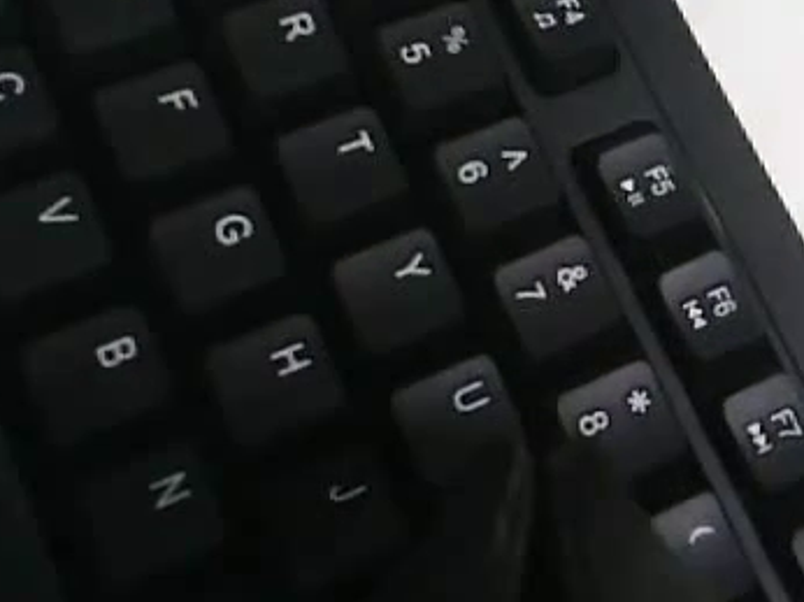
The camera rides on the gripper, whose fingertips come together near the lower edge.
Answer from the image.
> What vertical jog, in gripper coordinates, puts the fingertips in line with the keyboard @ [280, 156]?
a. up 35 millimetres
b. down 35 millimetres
a
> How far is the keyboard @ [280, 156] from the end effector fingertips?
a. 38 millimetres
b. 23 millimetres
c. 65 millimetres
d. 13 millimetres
c
